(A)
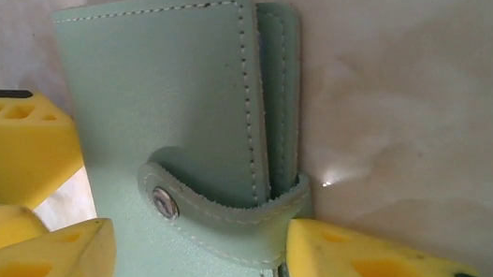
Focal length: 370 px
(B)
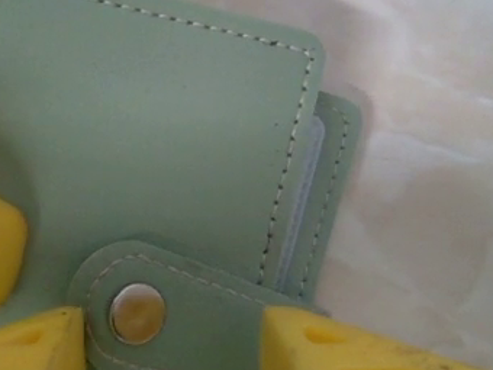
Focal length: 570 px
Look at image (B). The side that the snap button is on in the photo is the left.
